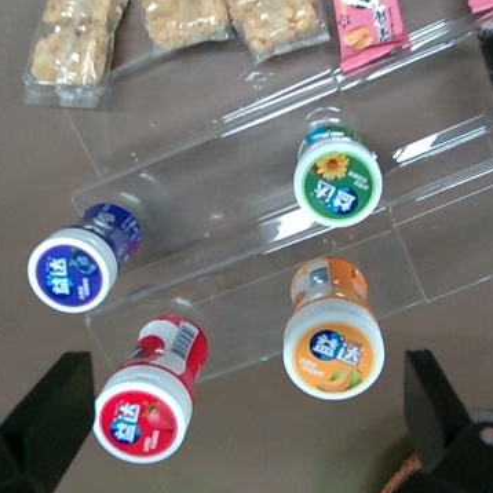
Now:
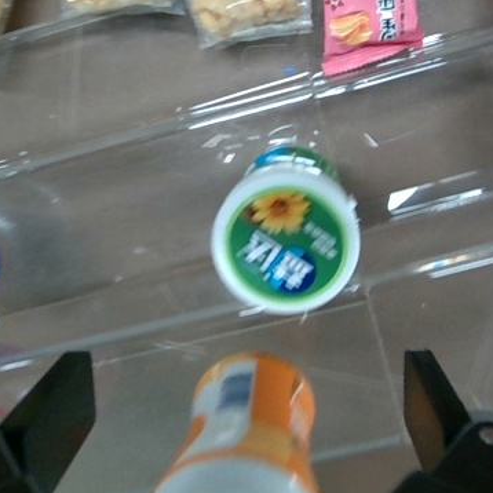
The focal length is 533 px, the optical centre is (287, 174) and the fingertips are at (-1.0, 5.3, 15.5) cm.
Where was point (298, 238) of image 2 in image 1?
[345, 181]
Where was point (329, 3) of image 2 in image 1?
[341, 23]
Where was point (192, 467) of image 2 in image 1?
[305, 307]
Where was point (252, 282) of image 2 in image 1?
[321, 211]
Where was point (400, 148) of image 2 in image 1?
[403, 115]
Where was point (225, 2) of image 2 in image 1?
[268, 31]
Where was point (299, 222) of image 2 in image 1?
[344, 171]
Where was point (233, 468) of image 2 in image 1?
[329, 303]
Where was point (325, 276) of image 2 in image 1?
[363, 201]
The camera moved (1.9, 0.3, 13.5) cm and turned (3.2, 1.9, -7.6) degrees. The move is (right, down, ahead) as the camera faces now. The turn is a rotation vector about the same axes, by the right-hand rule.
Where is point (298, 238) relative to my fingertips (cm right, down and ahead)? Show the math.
Match in image 1: (345, 181)
Lens distortion: small
Without the rotation = (345, 181) rotated by (-3.2, -1.9, 7.6) degrees = (324, 217)
Disparity in x = 324 − 298 = 26 px
Pixels from centre = 324 − 287 = 37 px
Depth = (focal length × move right − pixels from centre × move ahead) ÷ disparity = (533 × 1.9 − 37 × 13.5) ÷ 26 = (1012.7 − 499.5) ÷ 26 = 513.2 ÷ 26 = 19.7 cm
Right of the camera = (x − centre x) × depth ÷ focal length = (298 − 287) × 19.7 ÷ 533 = 0.4 cm
Down from the camera = (y − centre y) × depth ÷ focal length = (238 − 174) × 19.7 ÷ 533 = 2.4 cm
Offset = (right, down, depth) − fingertips = (0.4, 2.4, 19.7) − (-1.0, 5.3, 15.5) = (1.4, -2.9, 4.2) cm
Would the fingertips close on that exact spot? no
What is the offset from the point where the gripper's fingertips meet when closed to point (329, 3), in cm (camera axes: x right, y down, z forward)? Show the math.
Match in image 1: (341, 23)
Lens distortion: small
Without the rotation = (341, 23) rotated by (-3.2, -1.9, 7.6) degrees = (340, 62)
Disparity in y = 62 − 3 = 59 px
Pixels from centre = 62 − 174 = -112 px
Depth = (focal length × move down − pixels from centre × move ahead) ÷ disparity = (533 × 0.3 − (-112) × 13.5) ÷ 59 = (159.9 − (-1512)) ÷ 59 = 1671.9 ÷ 59 = 28.3 cm
Right of the camera = (x − centre x) × depth ÷ focal length = (329 − 287) × 28.3 ÷ 533 = 2.2 cm
Down from the camera = (y − centre y) × depth ÷ focal length = (3 − 174) × 28.3 ÷ 533 = -9.1 cm
Offset = (right, down, depth) − fingertips = (2.2, -9.1, 28.3) − (-1.0, 5.3, 15.5) = (3.2, -14.4, 12.8) cm
Would the fingertips close on that exact spot? no
